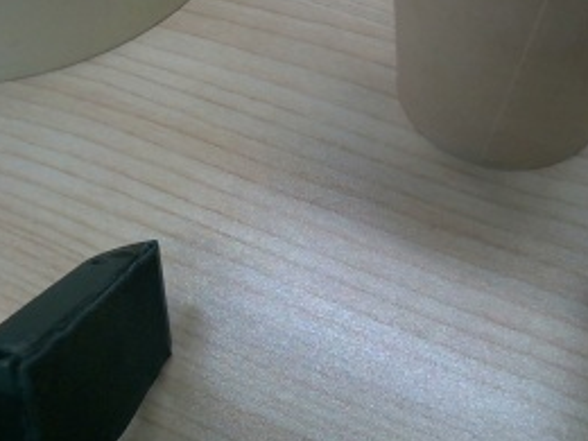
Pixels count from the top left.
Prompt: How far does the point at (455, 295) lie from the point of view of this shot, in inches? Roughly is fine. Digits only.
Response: 4

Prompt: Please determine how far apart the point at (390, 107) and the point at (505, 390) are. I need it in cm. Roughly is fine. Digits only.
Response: 7

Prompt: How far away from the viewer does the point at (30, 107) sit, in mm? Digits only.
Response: 137

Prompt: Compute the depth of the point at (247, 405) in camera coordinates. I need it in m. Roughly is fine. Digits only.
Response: 0.10

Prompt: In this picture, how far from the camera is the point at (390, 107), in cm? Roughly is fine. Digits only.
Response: 12

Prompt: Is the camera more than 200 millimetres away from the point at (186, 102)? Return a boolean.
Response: false

